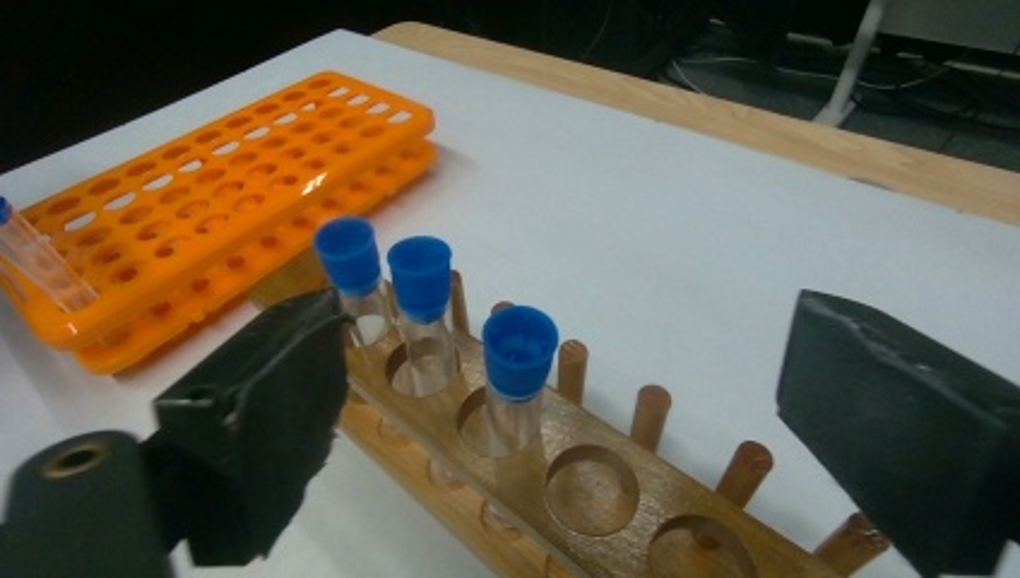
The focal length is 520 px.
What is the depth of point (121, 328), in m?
0.257
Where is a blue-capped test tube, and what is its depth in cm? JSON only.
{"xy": [345, 237], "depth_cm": 14.1}
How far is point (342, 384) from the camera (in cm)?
8.5
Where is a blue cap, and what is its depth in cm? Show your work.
Pixel: (518, 331)
Endpoints: (520, 307), (520, 400)
Apparent size = 400 - 307 = 93 px
Actual size ≈ 2.1 cm
Distance = focal length · actual size / apparent size = 520 · 2.1 / 93 = 11.7 cm
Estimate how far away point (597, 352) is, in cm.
26.1
